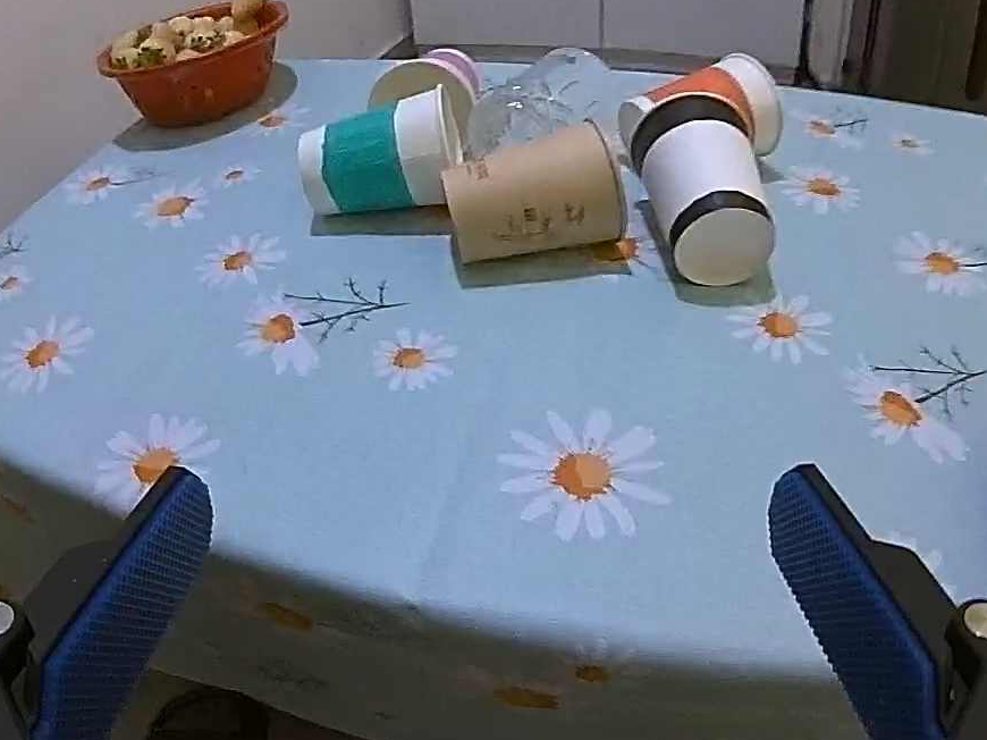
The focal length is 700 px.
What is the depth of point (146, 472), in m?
0.275
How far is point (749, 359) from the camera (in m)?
0.309
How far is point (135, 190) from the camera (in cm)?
49.1
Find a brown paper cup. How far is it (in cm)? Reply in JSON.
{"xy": [537, 207], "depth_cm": 34.9}
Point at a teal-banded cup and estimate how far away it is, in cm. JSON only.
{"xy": [370, 161], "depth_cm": 39.2}
